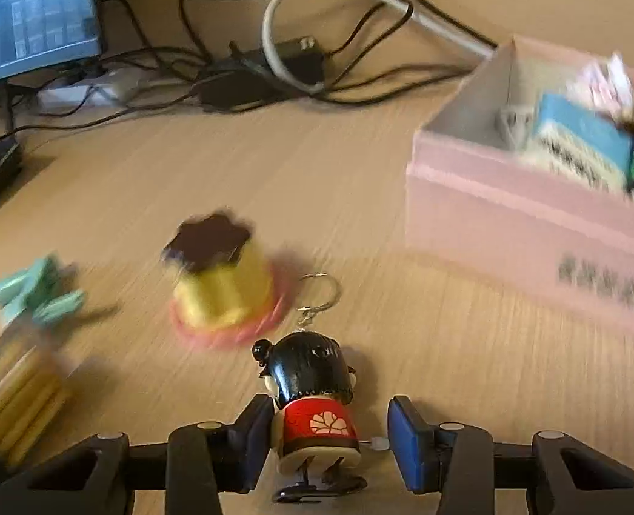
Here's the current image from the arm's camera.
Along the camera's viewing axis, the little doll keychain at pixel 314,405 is 12.3cm out.
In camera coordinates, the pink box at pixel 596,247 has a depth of 15.5cm.
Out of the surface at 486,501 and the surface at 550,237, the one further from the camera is the surface at 550,237.
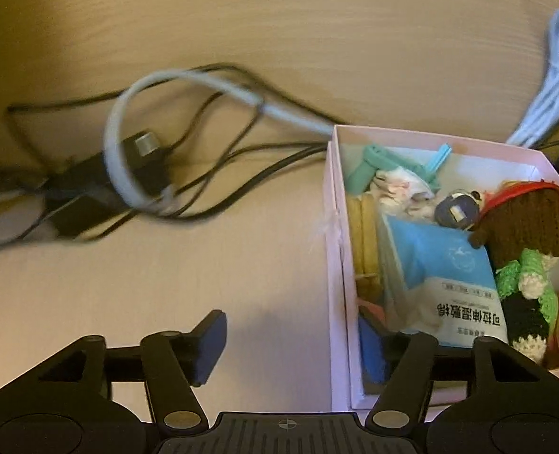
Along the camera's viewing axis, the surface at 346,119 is 29.4cm out.
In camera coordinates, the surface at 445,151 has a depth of 25.1cm.
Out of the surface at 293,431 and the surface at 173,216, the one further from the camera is the surface at 173,216.
